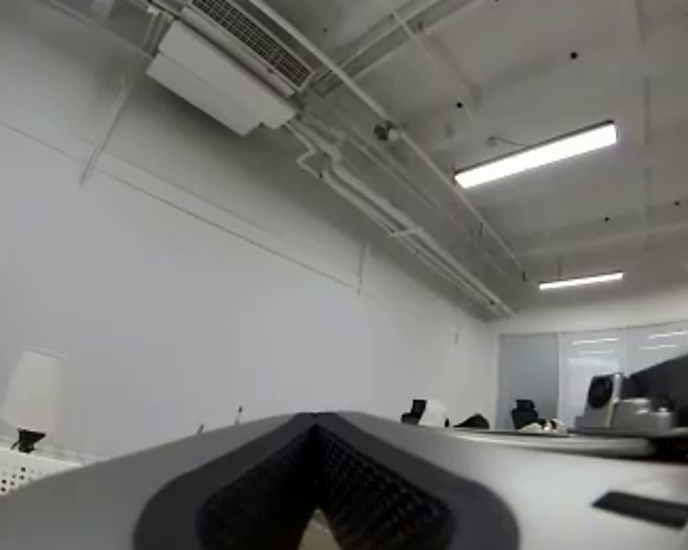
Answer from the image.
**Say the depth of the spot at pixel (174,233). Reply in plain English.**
Somewhere near 6.4 feet.

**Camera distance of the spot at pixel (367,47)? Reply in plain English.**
6.1 feet, roughly.

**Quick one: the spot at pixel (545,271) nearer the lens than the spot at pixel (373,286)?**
no

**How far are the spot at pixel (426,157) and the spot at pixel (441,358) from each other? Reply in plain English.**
The distance is about 9.3 feet.

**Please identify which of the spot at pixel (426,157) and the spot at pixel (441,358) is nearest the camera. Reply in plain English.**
The spot at pixel (426,157), by the look of it.

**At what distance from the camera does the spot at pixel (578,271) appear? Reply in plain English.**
13.7 feet or so.

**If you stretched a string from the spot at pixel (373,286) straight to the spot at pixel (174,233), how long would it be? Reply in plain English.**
It's about 6.8 feet.

